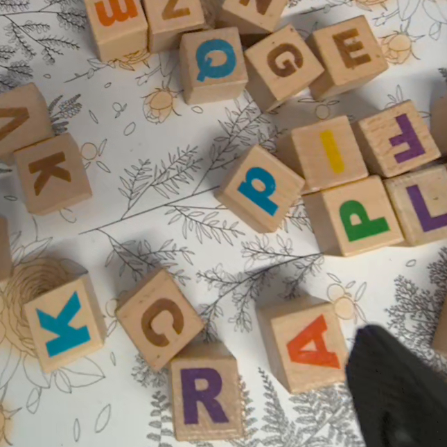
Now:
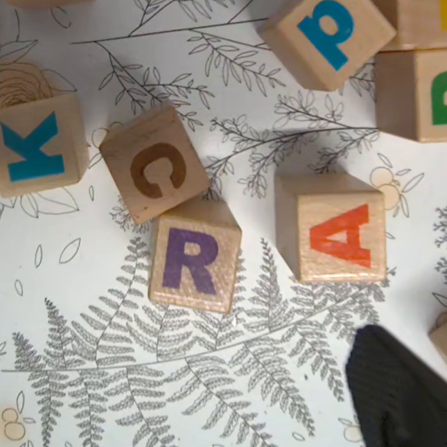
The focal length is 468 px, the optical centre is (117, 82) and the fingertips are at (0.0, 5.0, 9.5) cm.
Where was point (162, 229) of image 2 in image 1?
[175, 372]
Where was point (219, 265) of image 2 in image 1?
[225, 393]
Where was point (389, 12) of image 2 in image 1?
[295, 168]
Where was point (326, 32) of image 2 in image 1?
[257, 190]
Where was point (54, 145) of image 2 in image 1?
[79, 319]
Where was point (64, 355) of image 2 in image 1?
out of view
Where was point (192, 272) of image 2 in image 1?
[205, 405]
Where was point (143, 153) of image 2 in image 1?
[148, 310]
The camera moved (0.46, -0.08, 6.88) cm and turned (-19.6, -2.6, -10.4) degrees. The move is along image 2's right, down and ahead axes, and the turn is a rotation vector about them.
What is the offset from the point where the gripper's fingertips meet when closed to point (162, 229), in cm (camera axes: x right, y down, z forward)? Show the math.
In image 1: (175, 372)
Lens distortion: small, but non-square pixels can throw off triangulation
Estimated depth ≈ 16.3 cm
Right of the camera ≈ 1.6 cm
Down from the camera ≈ 4.8 cm
Offset = (right, down, depth) − fingertips = (1.6, 4.8, 16.3) − (0.0, 5.0, 9.5) = (1.6, -0.2, 6.8) cm
Would closing now pinch that exact spot? no
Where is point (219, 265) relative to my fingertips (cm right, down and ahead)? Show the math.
In image 1: (225, 393)
Lens distortion: small, but non-square pixels can throw off triangulation
Estimated depth ≈ 16.2 cm
Right of the camera ≈ 3.5 cm
Down from the camera ≈ 5.9 cm
Offset = (right, down, depth) − fingertips = (3.5, 5.9, 16.2) − (0.0, 5.0, 9.5) = (3.5, 0.9, 6.7) cm
Would closing now pinch that exact spot? no
